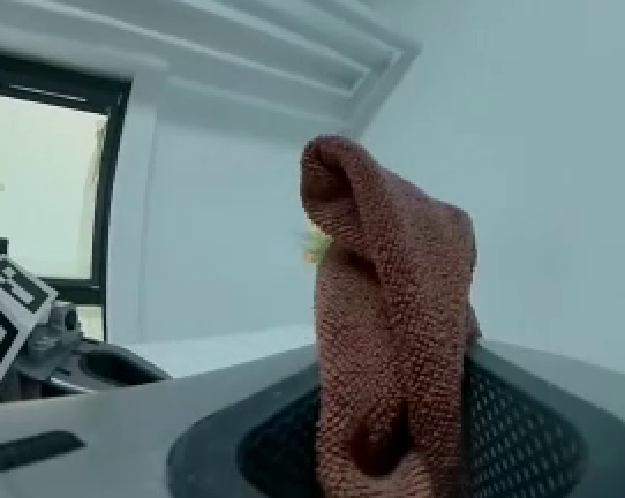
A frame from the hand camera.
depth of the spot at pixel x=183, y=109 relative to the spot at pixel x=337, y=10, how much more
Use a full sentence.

Seen from the camera, the spot at pixel x=183, y=109 lies further off than the spot at pixel x=337, y=10 by about 226 mm.

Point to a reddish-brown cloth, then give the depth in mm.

x=386, y=386, 84 mm

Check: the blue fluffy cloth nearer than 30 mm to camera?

I can't tell, because I don't see any blue fluffy cloth.

